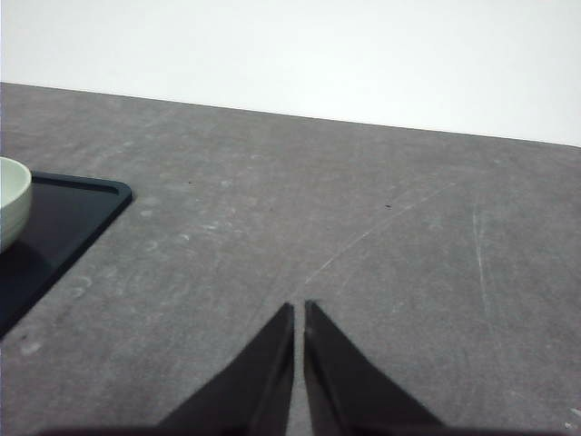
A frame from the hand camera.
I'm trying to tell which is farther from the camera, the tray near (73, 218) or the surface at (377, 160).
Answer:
surface at (377, 160)
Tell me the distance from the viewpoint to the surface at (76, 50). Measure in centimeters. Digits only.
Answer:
68.8
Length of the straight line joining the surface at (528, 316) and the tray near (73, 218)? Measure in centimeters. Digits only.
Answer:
39.9
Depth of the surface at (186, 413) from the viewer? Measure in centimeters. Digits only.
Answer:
7.0
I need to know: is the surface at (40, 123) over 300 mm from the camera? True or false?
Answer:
true
